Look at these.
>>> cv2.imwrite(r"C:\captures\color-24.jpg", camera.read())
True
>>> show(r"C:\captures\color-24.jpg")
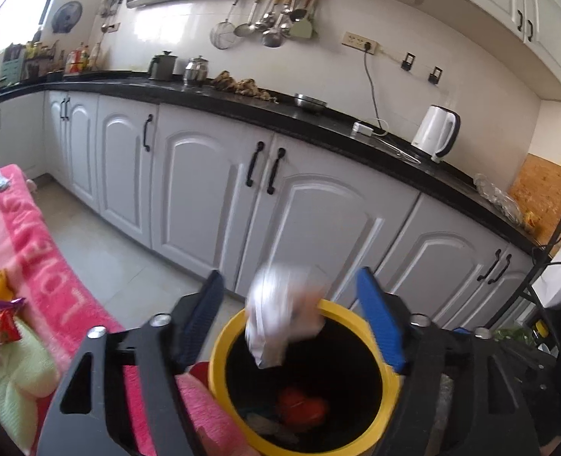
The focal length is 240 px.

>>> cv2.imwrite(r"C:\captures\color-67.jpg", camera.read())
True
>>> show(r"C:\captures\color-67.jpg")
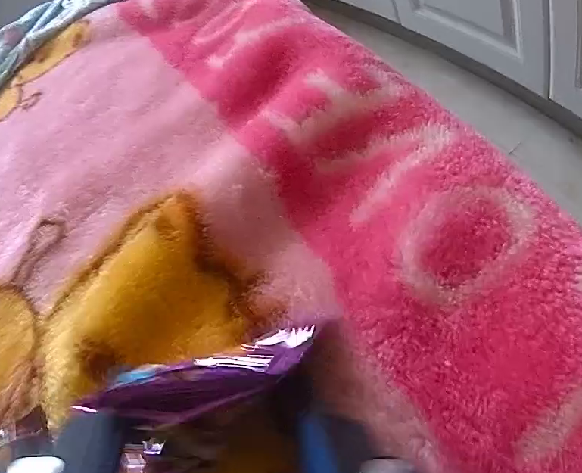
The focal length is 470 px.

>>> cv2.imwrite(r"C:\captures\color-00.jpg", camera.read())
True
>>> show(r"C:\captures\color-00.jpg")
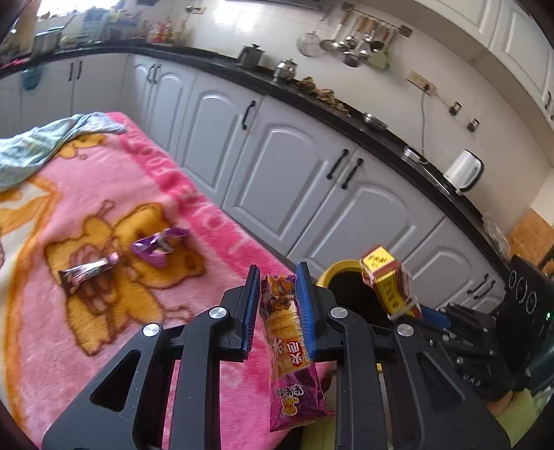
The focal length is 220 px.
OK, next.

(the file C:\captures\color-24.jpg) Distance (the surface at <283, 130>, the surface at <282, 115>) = 0.038 m
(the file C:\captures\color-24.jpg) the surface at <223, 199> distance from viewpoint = 0.669 m
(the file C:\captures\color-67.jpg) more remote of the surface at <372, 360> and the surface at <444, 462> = the surface at <372, 360>
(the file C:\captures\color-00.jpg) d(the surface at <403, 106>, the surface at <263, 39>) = 0.978 m
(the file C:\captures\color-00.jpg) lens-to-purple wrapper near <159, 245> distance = 0.243 m
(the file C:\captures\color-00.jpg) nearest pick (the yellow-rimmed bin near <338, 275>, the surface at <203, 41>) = the yellow-rimmed bin near <338, 275>
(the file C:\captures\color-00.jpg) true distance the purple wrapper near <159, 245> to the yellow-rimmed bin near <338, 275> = 0.373 m
